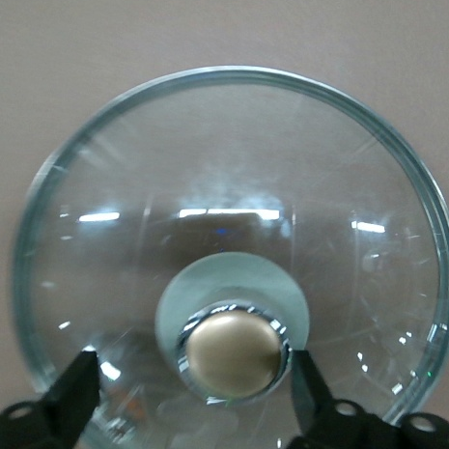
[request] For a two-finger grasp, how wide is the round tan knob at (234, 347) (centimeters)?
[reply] Roughly 4 cm.
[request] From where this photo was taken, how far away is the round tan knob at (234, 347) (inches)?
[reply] Roughly 5 in.
